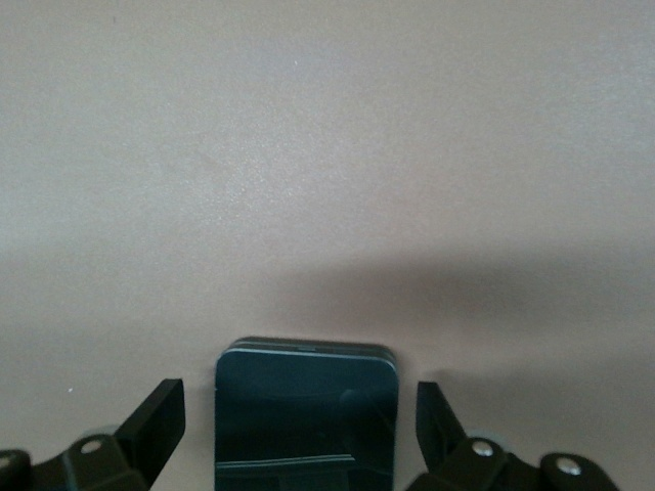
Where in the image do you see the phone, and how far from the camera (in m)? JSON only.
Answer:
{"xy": [305, 415], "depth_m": 0.155}

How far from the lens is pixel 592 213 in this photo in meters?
0.15

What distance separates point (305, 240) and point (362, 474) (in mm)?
96

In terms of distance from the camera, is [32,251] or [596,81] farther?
[32,251]

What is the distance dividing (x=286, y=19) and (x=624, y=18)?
0.13 meters

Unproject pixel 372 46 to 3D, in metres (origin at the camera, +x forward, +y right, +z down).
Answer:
(0.159, 0.017, -0.081)

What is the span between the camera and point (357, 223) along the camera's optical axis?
162mm

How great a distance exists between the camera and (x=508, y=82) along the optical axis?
0.507 ft

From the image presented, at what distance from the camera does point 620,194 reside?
0.15 m

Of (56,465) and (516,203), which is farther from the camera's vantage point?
(516,203)

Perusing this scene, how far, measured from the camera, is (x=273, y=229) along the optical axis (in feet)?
0.54

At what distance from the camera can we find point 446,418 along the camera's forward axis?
4.72 inches

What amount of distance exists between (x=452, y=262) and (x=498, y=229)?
22mm

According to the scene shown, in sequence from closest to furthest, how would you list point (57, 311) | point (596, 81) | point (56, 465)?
point (56, 465)
point (596, 81)
point (57, 311)

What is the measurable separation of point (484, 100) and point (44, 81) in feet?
0.62

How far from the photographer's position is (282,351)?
6.04 inches

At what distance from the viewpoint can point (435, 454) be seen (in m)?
0.12

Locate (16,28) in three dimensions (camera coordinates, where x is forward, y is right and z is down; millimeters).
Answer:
(173, -137, -96)
